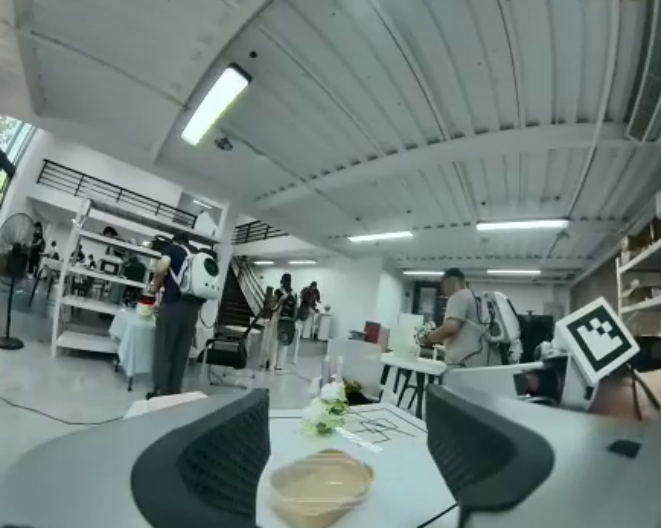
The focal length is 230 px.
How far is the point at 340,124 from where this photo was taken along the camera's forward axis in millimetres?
2260

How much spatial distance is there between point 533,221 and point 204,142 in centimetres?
451.0

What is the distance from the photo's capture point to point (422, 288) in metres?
5.076

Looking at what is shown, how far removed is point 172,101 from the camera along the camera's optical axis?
1952 mm

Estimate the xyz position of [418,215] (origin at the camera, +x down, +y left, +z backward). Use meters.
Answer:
(-0.884, -1.532, -3.849)

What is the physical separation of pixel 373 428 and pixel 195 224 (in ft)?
32.929

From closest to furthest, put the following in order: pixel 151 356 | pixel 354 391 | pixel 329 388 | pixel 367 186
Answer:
1. pixel 329 388
2. pixel 354 391
3. pixel 151 356
4. pixel 367 186

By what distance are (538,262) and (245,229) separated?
7.348 metres

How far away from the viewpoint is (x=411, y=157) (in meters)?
2.364

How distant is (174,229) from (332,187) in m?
2.342

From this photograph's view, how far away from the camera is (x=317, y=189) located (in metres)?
3.386

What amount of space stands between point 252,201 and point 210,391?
3376mm

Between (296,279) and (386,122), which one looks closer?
(386,122)

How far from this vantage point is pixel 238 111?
87.92 inches

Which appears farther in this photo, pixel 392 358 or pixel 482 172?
pixel 482 172

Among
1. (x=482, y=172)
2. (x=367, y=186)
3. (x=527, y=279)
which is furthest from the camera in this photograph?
(x=527, y=279)

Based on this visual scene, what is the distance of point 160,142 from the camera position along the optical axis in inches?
97.25

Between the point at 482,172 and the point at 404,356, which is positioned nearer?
the point at 404,356

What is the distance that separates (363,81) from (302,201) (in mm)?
2506

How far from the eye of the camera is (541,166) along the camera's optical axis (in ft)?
6.364

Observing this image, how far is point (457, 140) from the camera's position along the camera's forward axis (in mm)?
2016

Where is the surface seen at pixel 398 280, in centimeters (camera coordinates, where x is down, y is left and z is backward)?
(38.7, -160.4, -525.9)

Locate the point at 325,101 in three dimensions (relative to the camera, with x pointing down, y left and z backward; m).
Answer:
(-1.575, 0.077, -1.995)
